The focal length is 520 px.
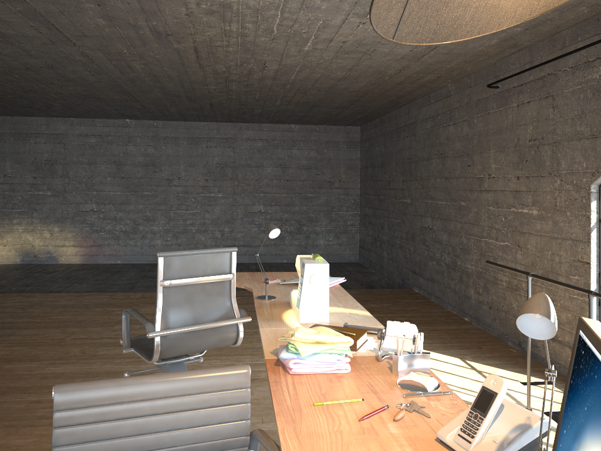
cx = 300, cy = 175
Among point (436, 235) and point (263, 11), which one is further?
point (436, 235)

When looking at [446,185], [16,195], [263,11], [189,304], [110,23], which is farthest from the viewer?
[16,195]

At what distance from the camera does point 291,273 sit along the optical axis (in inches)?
143

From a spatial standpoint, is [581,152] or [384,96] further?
[384,96]

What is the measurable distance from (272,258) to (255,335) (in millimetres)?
5010

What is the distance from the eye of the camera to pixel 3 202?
29.9 feet

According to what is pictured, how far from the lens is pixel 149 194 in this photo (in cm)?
942

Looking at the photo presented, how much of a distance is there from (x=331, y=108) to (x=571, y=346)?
16.0 ft

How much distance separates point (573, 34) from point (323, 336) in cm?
315

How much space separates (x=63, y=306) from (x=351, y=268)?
4.89 meters

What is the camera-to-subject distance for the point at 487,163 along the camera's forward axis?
194 inches

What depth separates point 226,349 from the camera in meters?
4.24

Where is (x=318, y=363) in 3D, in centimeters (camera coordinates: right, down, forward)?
(6, 61, 168)

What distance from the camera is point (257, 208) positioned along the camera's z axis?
967 centimetres

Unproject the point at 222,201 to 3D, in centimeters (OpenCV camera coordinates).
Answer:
(-145, 49, 958)

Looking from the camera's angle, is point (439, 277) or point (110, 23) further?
point (439, 277)

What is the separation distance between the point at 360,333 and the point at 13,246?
29.1ft

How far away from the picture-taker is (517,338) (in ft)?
14.3

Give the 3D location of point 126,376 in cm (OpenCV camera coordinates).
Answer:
(-95, 110, 284)

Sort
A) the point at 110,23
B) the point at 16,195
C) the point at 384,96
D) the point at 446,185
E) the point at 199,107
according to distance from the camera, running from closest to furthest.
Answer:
the point at 110,23 → the point at 446,185 → the point at 384,96 → the point at 199,107 → the point at 16,195

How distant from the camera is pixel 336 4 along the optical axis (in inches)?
131

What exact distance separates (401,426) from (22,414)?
2.63 metres

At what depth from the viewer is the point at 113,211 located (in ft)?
30.6
